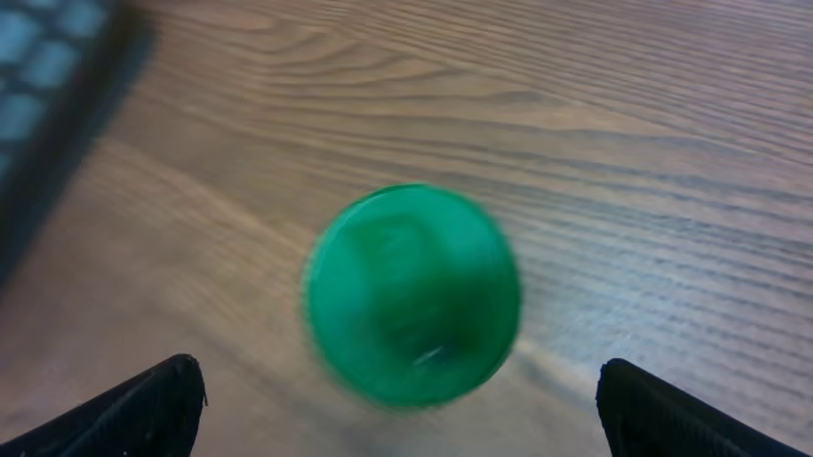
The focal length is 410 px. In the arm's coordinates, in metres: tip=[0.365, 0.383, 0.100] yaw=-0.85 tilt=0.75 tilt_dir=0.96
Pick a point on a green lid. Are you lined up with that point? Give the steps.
Green lid: pixel (413, 281)
Going straight down, the gripper lands at: (419, 373)
Error right in the image: about 0.000 m
Error up in the image: about 0.025 m
Image right, in the arm's axes = (cos(yaw), sin(yaw)) = (cos(-0.85), sin(-0.85)) = (0.660, -0.751)
Image up, in the arm's axes = (-sin(yaw), cos(yaw)) = (0.751, 0.660)
Move = error right * image right + error up * image up = 0.000 * (0.660, -0.751) + 0.025 * (0.751, 0.660) = (0.019, 0.017) m
Target = tip + move = (0.365, 0.383) + (0.019, 0.017) = (0.384, 0.400) m
Length of the move = sqrt(0.019^2 + 0.017^2) = 0.025 m
Lined up (within 0.02 m)? 0.025 >= 0.02, so no
